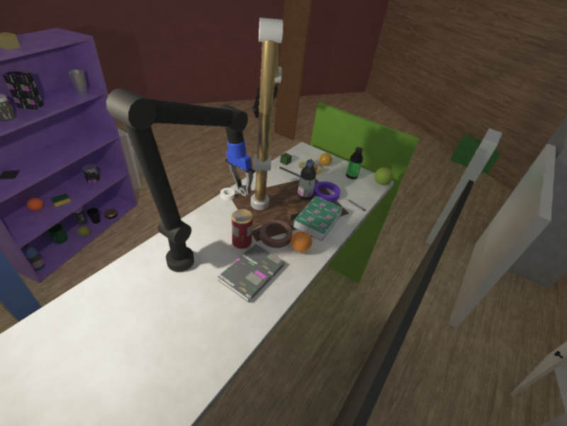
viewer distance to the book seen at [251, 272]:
94.8 centimeters
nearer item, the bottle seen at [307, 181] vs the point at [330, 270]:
The bottle seen at [307, 181]
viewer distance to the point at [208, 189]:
267.3 centimeters
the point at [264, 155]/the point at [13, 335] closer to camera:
The point at [13, 335]
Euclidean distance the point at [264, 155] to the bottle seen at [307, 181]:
23.0 centimeters
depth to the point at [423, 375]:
167.3 centimeters
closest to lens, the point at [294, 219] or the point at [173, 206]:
The point at [173, 206]
